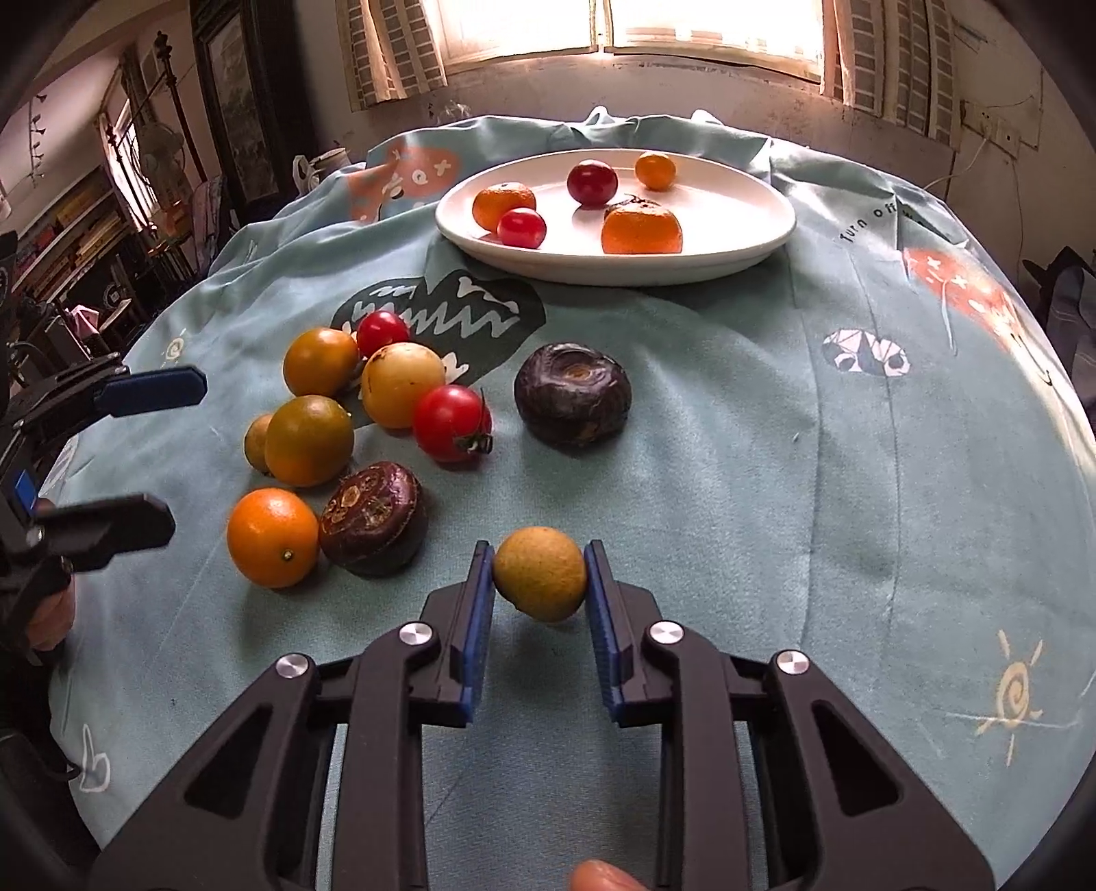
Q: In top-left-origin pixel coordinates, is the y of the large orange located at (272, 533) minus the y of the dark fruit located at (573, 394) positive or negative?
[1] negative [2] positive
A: 2
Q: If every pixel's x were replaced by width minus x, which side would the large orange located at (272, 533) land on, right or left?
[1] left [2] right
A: 2
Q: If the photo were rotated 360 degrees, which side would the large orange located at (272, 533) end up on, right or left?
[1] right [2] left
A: 2
